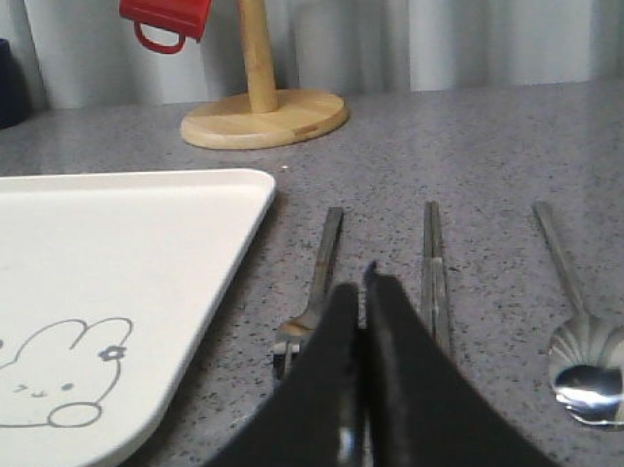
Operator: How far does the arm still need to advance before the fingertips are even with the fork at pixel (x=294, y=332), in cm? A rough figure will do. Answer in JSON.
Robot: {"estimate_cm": 13}
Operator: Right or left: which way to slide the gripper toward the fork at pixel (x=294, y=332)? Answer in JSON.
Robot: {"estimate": "left"}
